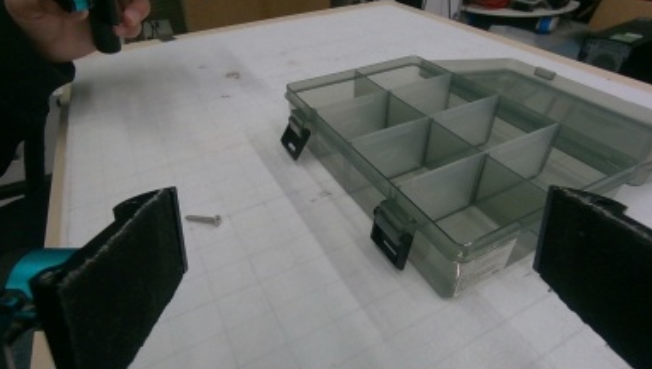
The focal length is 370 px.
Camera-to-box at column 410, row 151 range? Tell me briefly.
Its depth is about 10.0 inches.

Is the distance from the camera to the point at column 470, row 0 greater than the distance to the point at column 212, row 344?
Yes.

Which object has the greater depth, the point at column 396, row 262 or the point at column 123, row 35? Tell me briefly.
It would be the point at column 123, row 35.

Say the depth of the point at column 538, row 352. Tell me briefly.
About 6.4 inches from the camera.

